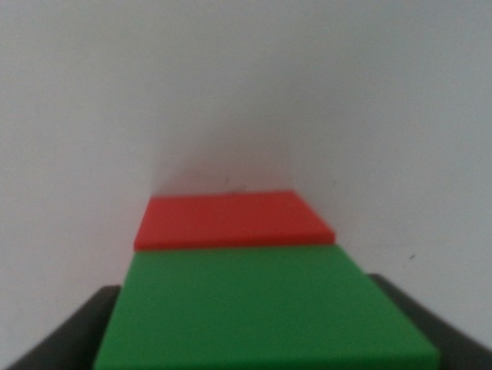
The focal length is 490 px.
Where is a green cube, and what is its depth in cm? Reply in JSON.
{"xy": [254, 316], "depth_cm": 9.0}
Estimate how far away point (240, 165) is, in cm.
16.0
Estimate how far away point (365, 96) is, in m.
0.16
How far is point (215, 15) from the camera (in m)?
0.15
